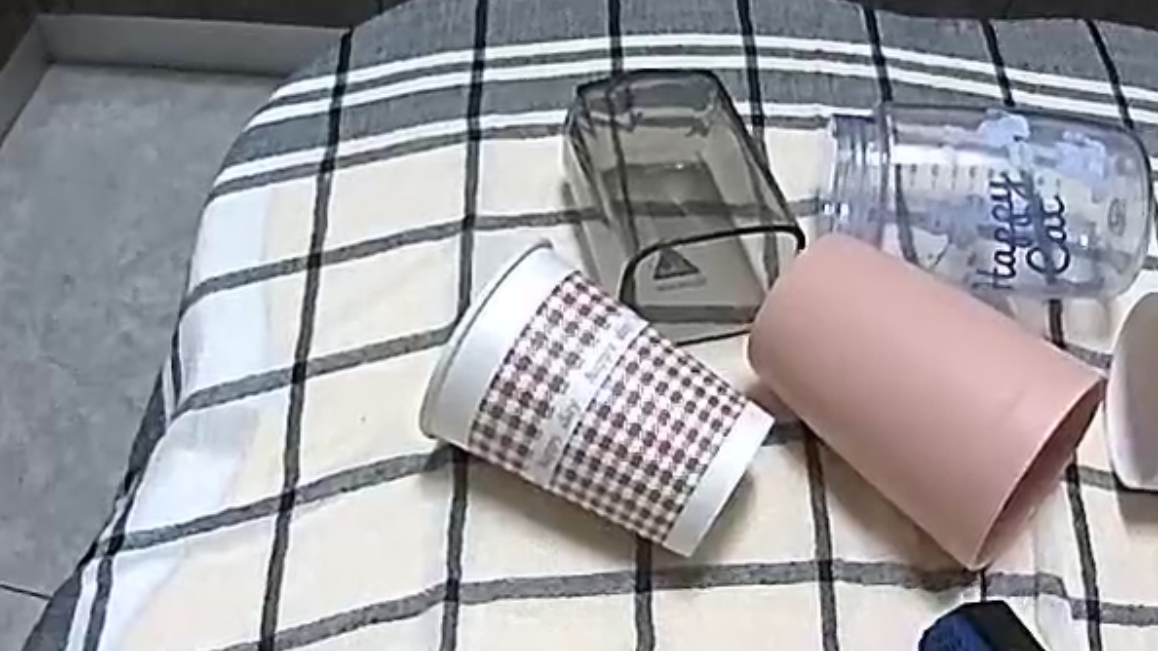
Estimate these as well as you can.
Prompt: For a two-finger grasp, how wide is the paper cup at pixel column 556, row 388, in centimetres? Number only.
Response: 5.7

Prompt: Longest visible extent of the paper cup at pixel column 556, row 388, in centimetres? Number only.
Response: 9.4

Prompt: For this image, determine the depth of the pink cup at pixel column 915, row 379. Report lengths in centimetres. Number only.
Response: 33.6

